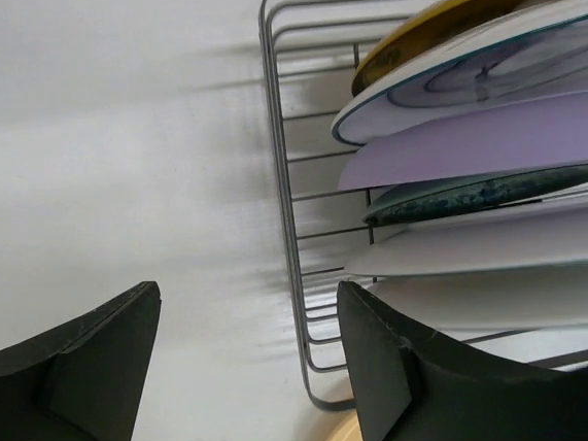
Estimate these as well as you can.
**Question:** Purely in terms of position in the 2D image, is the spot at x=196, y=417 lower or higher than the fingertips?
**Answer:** In the 2D image, the spot at x=196, y=417 appears lower than the fingertips.

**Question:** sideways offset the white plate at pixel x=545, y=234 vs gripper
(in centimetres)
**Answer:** 12.3 centimetres right or so.

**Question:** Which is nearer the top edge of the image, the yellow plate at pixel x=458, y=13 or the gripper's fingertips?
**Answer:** The yellow plate at pixel x=458, y=13 is nearer the top of the image than the gripper's fingertips.

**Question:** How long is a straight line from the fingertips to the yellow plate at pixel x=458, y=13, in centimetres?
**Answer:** Around 17.0 centimetres to the yellow plate at pixel x=458, y=13.

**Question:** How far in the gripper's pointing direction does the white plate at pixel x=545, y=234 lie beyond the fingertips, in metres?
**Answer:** I'd say 0.025 metres.

